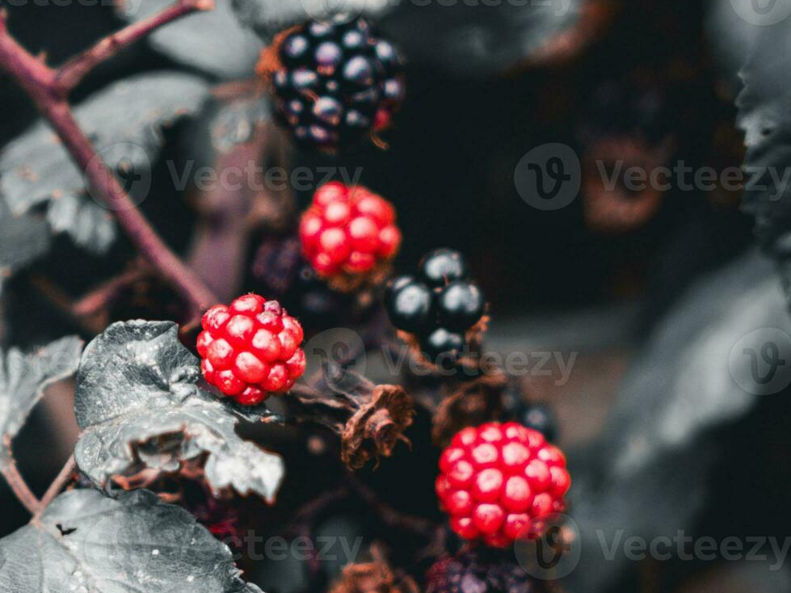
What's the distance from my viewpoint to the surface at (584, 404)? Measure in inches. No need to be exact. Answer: Close to 8in.
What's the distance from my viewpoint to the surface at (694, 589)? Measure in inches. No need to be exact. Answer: Close to 8in.
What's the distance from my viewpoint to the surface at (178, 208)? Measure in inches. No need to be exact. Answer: Close to 8in.
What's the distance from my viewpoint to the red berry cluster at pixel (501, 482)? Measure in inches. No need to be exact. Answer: Close to 5in.
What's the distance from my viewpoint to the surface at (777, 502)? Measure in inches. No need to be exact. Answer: Close to 8in.
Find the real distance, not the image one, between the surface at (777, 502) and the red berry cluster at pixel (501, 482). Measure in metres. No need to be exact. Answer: Estimated: 0.08m.
